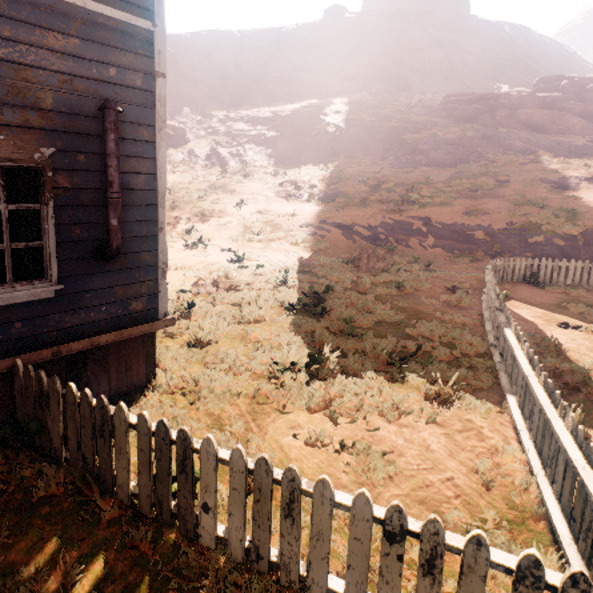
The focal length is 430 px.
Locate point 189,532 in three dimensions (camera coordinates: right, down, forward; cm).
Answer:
(-94, 204, 388)

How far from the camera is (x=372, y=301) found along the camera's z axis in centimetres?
1146

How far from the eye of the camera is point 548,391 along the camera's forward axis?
497cm

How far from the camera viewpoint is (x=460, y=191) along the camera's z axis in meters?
26.5

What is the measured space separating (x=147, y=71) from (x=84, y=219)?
212 centimetres

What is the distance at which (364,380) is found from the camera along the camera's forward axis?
6876 millimetres

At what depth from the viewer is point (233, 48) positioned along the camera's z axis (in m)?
60.3

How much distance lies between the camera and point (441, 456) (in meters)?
5.30

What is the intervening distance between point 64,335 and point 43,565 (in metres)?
2.50

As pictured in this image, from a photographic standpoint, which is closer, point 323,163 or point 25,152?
point 25,152

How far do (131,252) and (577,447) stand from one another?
5387 millimetres

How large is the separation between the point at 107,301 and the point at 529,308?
11045 millimetres

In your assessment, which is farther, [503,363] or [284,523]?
[503,363]

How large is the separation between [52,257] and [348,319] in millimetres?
6201

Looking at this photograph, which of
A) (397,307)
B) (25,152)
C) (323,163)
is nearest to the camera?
(25,152)

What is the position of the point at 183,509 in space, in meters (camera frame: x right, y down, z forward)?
(-1.00, 1.84, 3.84)

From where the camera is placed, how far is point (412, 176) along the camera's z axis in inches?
1227

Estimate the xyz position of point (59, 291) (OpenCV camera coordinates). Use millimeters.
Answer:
(-2878, -80, 5033)

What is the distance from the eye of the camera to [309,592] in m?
3.43

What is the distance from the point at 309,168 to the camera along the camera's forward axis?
3694cm

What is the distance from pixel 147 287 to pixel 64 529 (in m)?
3.05

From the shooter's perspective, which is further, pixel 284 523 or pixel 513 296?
pixel 513 296

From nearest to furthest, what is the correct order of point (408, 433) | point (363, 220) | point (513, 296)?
point (408, 433)
point (513, 296)
point (363, 220)
